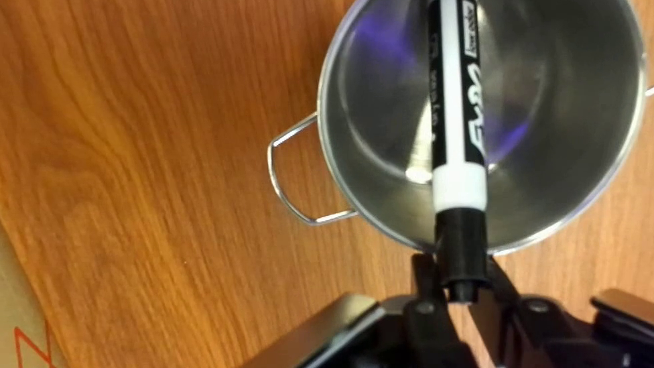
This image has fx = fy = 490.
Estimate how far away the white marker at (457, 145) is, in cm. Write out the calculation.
Real size ≈ 1.7 cm
Edges: (431, 147), (483, 145)
Size in pixels = √((483 − 431)² + (147 − 145)²) = 52 px
Depth = focal length × real size / size in pixels = 490 × 1.7 / 52 = 16.0 cm
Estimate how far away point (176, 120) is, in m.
0.210
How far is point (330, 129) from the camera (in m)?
0.157
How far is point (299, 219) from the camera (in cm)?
22.9
